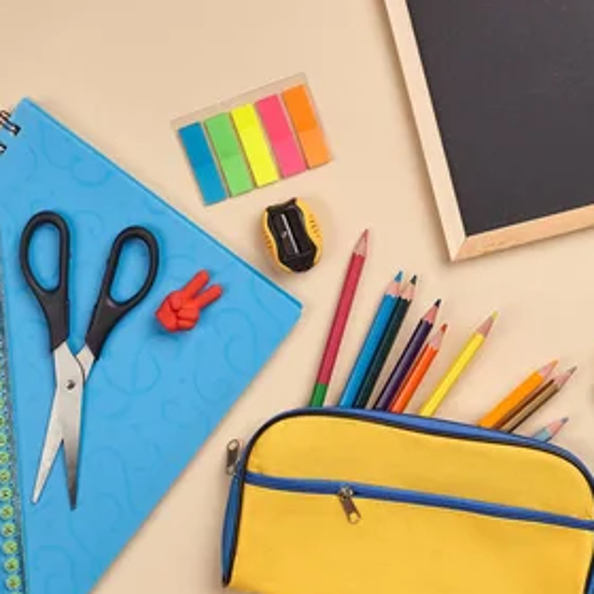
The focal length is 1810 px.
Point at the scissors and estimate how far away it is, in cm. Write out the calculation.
Location: (92, 342)
Edges: (35, 503), (62, 217)
Apparent span = sqrt((62 - 35)**2 + (503 - 217)**2) = 287 px
Real span ~ 16.0 cm
Depth = focal length * real span / apparent span = 1810 * 16.0 / 287 = 100.9 cm
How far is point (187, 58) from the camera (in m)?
1.013
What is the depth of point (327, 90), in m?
1.016
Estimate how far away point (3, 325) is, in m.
1.012
